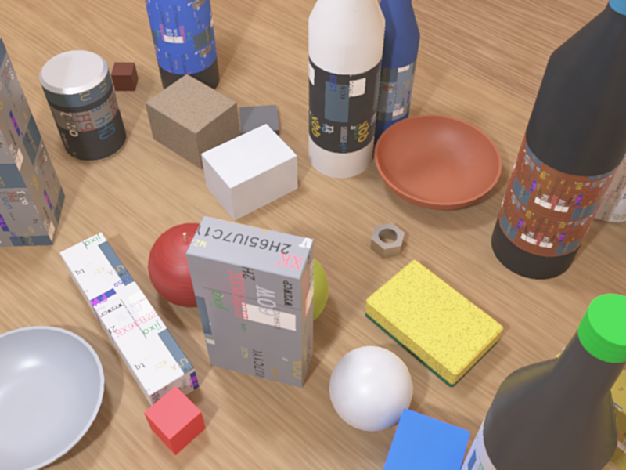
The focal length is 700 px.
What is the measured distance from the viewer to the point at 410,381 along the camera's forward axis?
60.1 centimetres

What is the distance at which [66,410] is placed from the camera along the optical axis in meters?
0.633

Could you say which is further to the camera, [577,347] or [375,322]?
[375,322]

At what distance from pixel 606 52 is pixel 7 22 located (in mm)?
831

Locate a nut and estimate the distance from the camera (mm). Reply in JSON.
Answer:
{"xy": [388, 233], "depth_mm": 758}

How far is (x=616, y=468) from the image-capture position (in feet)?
1.990

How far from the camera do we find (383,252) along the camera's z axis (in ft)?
2.425

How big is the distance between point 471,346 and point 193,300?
0.263 meters

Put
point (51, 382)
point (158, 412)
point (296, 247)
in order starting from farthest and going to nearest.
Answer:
point (51, 382) → point (158, 412) → point (296, 247)

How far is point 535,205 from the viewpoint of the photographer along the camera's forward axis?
65.6 cm

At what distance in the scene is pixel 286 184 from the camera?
2.591ft

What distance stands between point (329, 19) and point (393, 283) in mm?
262

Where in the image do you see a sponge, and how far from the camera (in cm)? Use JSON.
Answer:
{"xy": [433, 322], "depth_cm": 66.4}

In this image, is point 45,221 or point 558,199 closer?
point 558,199

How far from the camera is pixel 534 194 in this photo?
0.649m

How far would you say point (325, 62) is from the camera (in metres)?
0.699

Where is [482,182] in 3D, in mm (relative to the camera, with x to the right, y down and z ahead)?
(192, -59, 796)

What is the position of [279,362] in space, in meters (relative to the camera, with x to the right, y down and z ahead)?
(-0.030, 0.113, 0.624)

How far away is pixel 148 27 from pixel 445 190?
0.500m
